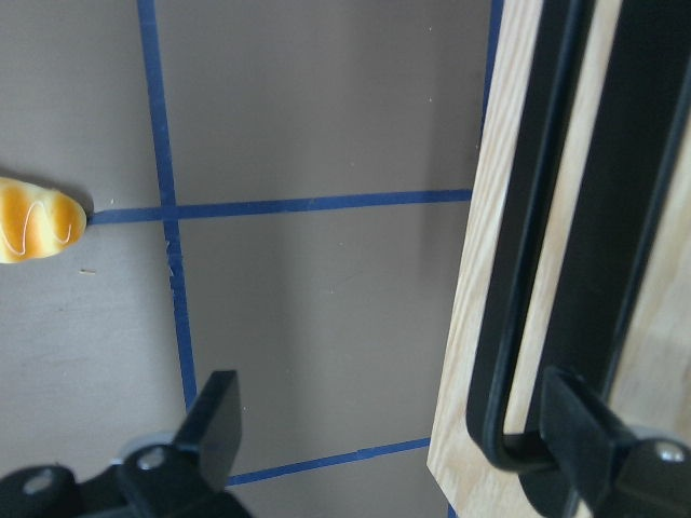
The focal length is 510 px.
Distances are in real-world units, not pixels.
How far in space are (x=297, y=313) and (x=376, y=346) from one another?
0.254 ft

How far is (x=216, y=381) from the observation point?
134 mm

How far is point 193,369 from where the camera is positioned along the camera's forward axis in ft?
1.286

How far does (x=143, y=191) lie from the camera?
340 millimetres

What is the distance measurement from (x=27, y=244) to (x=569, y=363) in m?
0.308

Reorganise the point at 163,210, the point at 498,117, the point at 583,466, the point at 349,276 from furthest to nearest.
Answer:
the point at 349,276, the point at 163,210, the point at 498,117, the point at 583,466

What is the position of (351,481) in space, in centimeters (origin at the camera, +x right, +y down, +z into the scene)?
(-0.3, 21.0, 47.1)

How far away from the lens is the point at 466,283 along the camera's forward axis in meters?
0.232

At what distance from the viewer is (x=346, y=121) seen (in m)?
0.362

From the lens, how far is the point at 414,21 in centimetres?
35.2

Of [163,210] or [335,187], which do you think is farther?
[335,187]

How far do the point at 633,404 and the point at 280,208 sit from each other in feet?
0.897

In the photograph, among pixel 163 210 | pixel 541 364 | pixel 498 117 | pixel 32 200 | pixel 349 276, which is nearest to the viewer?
pixel 541 364

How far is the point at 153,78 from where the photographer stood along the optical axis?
32.0 centimetres

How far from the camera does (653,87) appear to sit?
0.417 feet

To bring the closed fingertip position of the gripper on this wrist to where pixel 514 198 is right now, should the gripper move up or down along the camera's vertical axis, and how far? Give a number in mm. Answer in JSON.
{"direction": "up", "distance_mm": 56}

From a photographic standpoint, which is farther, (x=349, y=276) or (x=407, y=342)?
(x=407, y=342)

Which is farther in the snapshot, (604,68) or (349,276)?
(349,276)

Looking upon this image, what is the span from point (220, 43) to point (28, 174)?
147mm

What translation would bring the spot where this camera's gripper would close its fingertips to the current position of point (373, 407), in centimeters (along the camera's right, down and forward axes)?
(0.5, 9.5, 29.1)

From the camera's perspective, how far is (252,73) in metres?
0.335

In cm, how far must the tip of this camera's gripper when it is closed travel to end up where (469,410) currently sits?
2.9

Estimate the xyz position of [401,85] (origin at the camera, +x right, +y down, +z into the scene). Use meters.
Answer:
(0.034, -0.124, 0.365)

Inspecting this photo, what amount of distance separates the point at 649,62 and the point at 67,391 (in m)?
0.403

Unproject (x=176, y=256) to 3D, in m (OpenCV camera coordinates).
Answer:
(-0.127, -0.001, 0.360)

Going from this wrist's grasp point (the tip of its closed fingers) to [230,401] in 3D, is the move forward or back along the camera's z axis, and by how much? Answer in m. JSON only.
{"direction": "back", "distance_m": 0.026}

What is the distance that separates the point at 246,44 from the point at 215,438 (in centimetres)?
28.0
